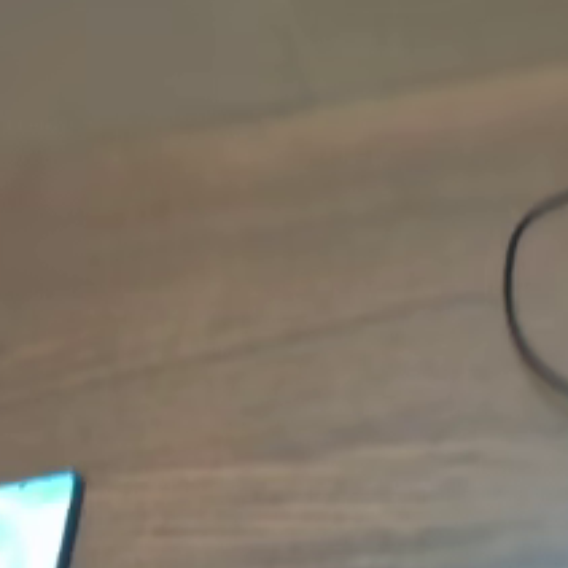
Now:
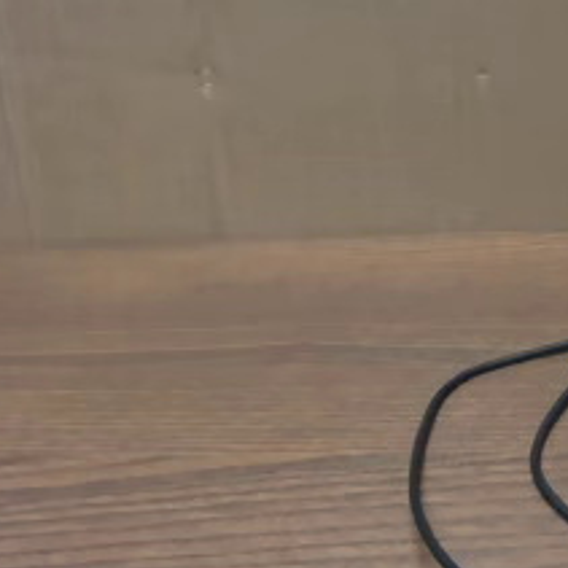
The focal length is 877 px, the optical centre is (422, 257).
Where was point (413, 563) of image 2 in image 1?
[516, 365]
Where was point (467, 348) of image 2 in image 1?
[528, 190]
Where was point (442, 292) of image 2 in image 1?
[504, 137]
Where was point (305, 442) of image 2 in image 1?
[427, 285]
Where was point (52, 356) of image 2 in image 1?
[222, 235]
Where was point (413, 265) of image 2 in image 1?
[476, 112]
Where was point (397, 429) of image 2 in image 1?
[489, 267]
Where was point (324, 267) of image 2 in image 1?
[405, 124]
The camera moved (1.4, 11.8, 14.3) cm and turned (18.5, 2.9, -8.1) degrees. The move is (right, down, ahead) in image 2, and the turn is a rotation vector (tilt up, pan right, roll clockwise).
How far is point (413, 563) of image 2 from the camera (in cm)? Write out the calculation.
Same point in image 1: (516, 365)
Lens distortion: small
Without the rotation = (516, 365) rotated by (-18.5, -2.9, 8.1) degrees = (439, 684)
Disparity in y = 684 − 563 = 121 px
Pixels from centre = 684 − 257 = 427 px
Depth = (focal length × move down − pixels from centre × move ahead) / disparity = (877 × 11.8 − 427 × 14.3) / 121 = (10348.6 − 6106.1) / 121 = 4242.5 / 121 = 35.1 cm
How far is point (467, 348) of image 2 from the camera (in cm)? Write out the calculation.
Same point in image 1: (528, 190)
Lens distortion: small
Without the rotation = (528, 190) rotated by (-18.5, -2.9, 8.1) degrees = (474, 490)
Disparity in y = 490 − 348 = 142 px
Pixels from centre = 490 − 257 = 233 px
Depth = (focal length × move down − pixels from centre × move ahead) / disparity = (877 × 11.8 − 233 × 14.3) / 142 = (10348.6 − 3331.9) / 142 = 7016.7 / 142 = 49.4 cm
